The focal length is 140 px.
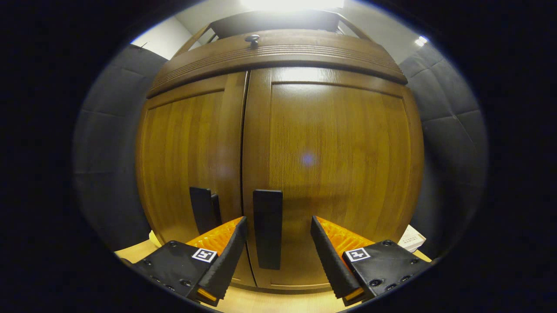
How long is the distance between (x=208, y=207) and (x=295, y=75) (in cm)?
22.3

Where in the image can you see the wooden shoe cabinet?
[330, 143]

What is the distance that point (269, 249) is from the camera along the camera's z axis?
0.479ft

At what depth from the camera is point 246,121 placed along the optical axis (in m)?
0.170

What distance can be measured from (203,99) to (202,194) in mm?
158

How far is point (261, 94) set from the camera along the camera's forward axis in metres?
0.167

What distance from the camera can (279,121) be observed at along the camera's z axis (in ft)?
0.546

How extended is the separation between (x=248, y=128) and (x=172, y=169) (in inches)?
5.91

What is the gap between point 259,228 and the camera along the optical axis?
0.485 feet

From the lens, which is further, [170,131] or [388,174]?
[170,131]

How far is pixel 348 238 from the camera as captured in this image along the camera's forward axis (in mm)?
90

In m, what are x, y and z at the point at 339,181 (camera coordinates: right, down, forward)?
(0.074, 0.031, 0.161)

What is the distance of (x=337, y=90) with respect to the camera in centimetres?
15.8

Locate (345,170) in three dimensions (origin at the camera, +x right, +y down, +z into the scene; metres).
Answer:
(0.082, 0.015, 0.160)

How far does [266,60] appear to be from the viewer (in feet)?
0.532

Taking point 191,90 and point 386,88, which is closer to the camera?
point 386,88

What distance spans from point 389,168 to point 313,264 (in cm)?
20.4

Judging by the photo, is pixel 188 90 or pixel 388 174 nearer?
pixel 388 174
